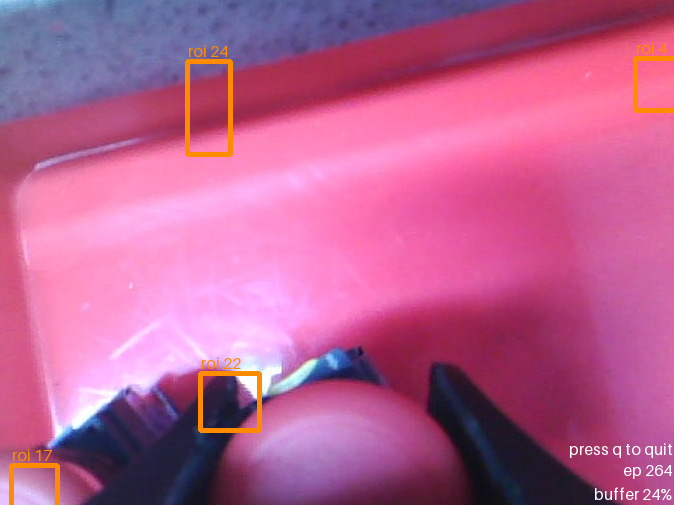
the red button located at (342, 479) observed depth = 8 centimeters
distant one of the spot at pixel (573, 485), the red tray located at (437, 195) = The red tray located at (437, 195)
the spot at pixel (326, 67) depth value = 16 centimeters
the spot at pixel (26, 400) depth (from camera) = 17 centimeters
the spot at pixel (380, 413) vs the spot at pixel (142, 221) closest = The spot at pixel (380, 413)
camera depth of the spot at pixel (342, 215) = 18 centimeters
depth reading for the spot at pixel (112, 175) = 18 centimeters
